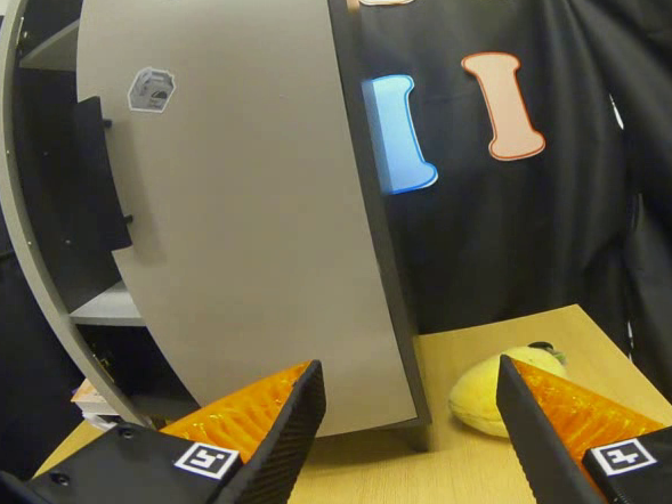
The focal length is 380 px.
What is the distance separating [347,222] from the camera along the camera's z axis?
1.016ft

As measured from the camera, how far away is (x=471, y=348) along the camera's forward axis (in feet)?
2.39

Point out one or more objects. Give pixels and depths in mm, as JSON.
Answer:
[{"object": "grey cabinet", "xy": [248, 170], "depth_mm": 289}, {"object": "yellow plush", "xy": [480, 392], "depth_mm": 466}]

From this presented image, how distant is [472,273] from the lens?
82.1 cm

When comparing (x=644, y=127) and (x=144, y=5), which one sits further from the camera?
(x=644, y=127)

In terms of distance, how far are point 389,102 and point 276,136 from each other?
0.54m

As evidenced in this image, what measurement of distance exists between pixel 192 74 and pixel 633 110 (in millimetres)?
909

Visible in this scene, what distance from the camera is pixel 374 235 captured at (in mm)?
315

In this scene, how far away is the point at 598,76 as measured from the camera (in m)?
0.66

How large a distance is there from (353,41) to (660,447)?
1.096 ft

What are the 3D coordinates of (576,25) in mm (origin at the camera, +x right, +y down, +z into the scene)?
(636, -707, 653)

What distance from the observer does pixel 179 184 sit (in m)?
0.29

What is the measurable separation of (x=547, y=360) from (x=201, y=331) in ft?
1.57

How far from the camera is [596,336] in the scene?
0.60 meters

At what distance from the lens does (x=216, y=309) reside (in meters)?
0.35

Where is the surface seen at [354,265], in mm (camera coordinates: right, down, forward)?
(16, 13, 324)

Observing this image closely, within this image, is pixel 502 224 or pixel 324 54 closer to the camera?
pixel 324 54
